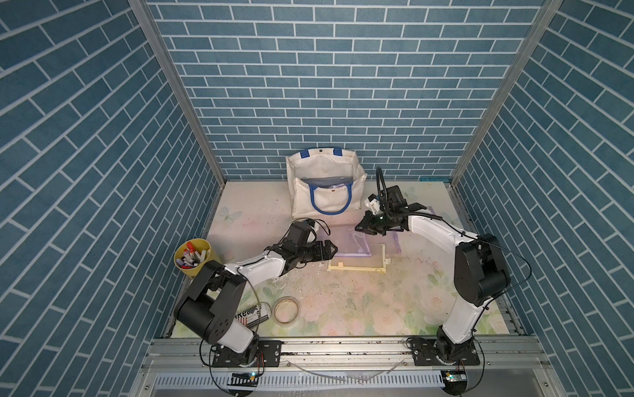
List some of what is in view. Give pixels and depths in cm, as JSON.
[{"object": "clear tape roll", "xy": [286, 310], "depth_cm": 83.6}]
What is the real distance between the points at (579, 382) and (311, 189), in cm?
182.3
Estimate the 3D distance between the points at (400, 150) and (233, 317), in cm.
95.3
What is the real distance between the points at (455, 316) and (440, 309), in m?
0.261
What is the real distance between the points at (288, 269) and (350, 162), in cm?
56.6
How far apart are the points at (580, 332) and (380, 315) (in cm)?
52.9
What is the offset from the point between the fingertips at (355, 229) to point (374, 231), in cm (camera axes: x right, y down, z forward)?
5.9, -0.3, -8.1
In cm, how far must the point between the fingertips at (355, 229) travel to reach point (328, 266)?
17.9
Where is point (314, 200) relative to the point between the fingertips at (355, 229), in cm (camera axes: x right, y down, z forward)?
-15.4, -10.8, 5.1
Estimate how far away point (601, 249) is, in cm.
59.4
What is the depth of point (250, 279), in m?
0.518
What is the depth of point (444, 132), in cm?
105.9
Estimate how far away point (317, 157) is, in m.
1.067
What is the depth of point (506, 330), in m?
0.808
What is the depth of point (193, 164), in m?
1.016
